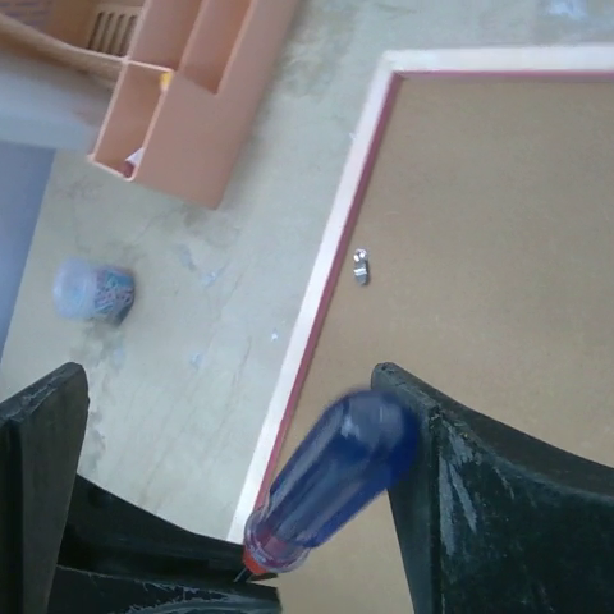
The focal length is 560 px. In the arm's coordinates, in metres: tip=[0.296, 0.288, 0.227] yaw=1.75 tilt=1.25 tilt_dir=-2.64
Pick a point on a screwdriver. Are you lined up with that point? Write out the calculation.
Screwdriver: at (354, 454)
Spot straight below the gripper: (497, 404)
Error right in the picture: about 0.044 m (as if seen from straight overhead; perspective puts the point's pixel left of the landing spot)
Error up in the picture: about -0.020 m
Picture right, in the arm's axes = (cos(yaw), sin(yaw)) = (cos(1.75), sin(1.75)) = (-0.178, 0.984)
Picture up, in the arm's axes = (-sin(yaw), cos(yaw)) = (-0.984, -0.178)
Move = error right * picture right + error up * picture up = 0.044 * (-0.178, 0.984) + (-0.020) * (-0.984, -0.178) = (0.012, 0.047) m
Goal = tip + move = (0.296, 0.288) + (0.012, 0.047) = (0.308, 0.335) m
Length of the move = sqrt(0.012^2 + 0.047^2) = 0.049 m
Lined up (within 0.02 m)? 0.049 >= 0.02, so no
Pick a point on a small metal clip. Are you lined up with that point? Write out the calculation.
Small metal clip: at (362, 252)
Spot straight below the gripper: (497, 404)
Error right in the picture: about -0.071 m
Error up in the picture: about 0.100 m
Picture right, in the arm's axes = (cos(yaw), sin(yaw)) = (cos(1.75), sin(1.75)) = (-0.178, 0.984)
Picture up, in the arm's axes = (-sin(yaw), cos(yaw)) = (-0.984, -0.178)
Move = error right * picture right + error up * picture up = -0.071 * (-0.178, 0.984) + 0.100 * (-0.984, -0.178) = (-0.086, -0.088) m
Goal = tip + move = (0.296, 0.288) + (-0.086, -0.088) = (0.210, 0.200) m
Length of the move = sqrt((-0.086)^2 + (-0.088)^2) = 0.123 m
Lined up (within 0.02 m)? 0.123 >= 0.02, so no
